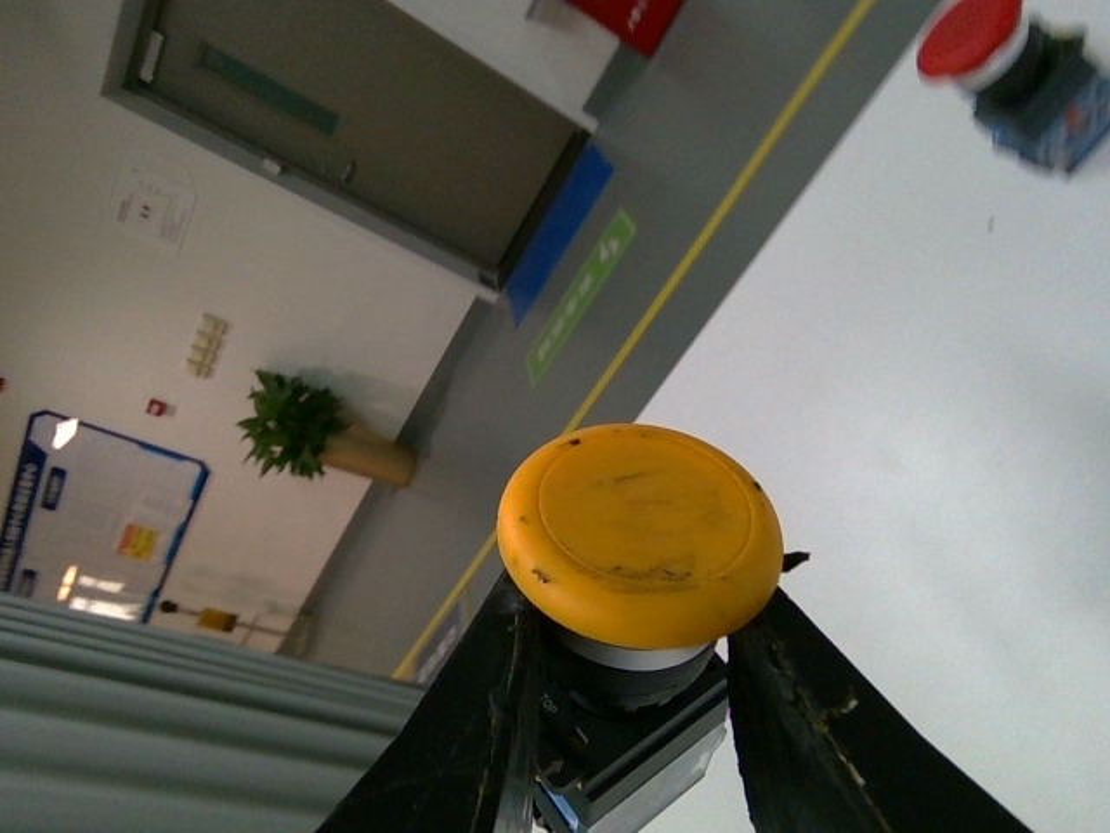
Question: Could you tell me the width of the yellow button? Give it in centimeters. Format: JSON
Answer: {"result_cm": 3.5}

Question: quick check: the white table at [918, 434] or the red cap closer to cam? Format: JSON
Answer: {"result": "red cap"}

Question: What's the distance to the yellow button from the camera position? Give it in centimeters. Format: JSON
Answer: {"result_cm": 8.3}

